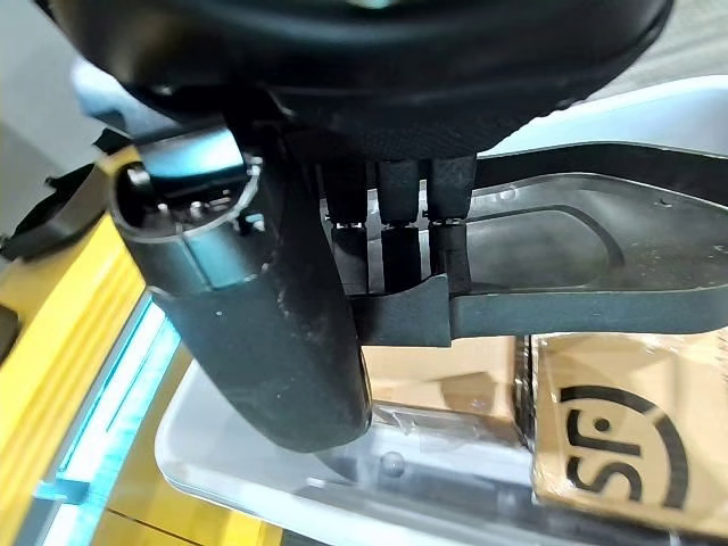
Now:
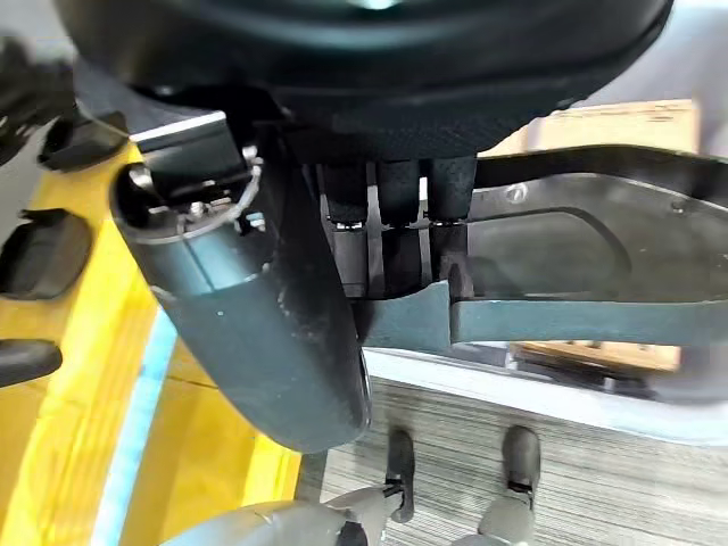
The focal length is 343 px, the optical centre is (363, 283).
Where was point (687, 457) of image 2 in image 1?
out of view
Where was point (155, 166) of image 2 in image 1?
on the gripper
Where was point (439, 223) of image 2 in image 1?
moved
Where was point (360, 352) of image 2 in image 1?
on the gripper
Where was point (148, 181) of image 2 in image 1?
on the gripper
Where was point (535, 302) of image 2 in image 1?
moved
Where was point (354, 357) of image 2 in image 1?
on the gripper
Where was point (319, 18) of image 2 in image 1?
on the gripper
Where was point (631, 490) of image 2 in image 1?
out of view
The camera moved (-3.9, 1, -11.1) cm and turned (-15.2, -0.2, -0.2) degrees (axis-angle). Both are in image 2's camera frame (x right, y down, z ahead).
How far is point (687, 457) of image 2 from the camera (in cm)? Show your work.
In image 1: out of view, so can't triangulate
Estimated depth ≈ 56.8 cm
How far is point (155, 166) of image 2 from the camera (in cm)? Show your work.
In image 1: it moves with the camera, so can't triangulate
Estimated depth ≈ 5.2 cm
